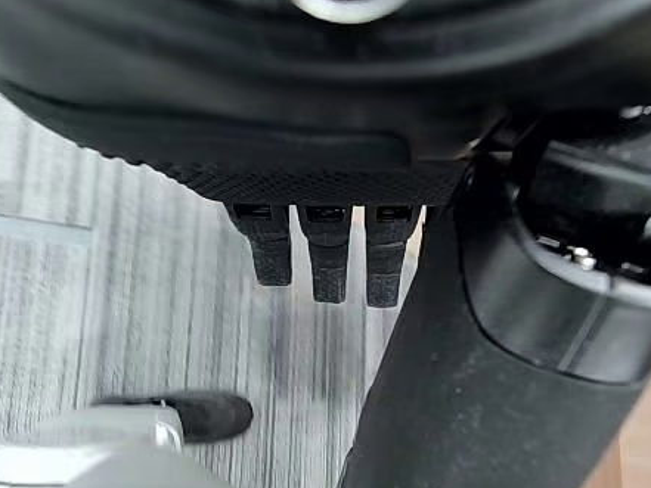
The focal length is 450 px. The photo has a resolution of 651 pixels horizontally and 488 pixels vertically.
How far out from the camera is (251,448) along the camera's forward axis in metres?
0.60

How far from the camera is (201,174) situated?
3.37 inches

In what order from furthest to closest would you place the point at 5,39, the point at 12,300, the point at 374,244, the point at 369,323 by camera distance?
1. the point at 369,323
2. the point at 12,300
3. the point at 374,244
4. the point at 5,39

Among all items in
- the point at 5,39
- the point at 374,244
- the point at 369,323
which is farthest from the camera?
the point at 369,323

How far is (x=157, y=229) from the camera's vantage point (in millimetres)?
623

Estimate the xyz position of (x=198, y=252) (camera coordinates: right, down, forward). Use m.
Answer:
(-0.171, 0.014, 0.634)

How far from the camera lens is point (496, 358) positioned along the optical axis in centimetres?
6.0

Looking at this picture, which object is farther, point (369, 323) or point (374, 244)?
point (369, 323)

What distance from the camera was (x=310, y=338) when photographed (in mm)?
661

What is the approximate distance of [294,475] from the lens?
0.61 m

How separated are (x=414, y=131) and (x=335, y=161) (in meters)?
0.01

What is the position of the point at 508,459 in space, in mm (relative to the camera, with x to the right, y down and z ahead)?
(29, 34, 66)

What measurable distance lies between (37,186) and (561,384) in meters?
0.65

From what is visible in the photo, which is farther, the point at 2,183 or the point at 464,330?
the point at 2,183

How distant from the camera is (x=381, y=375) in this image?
0.08 metres

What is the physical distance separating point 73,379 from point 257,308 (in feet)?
0.76

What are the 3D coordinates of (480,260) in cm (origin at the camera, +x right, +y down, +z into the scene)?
(2.1, 0.2, 5.9)

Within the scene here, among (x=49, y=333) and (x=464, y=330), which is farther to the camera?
(x=49, y=333)

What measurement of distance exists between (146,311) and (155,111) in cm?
58.1

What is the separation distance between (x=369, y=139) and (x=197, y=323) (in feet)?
1.94

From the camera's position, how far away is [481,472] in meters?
0.07

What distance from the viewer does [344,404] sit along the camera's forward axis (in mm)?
656

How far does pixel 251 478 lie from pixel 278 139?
62.8cm
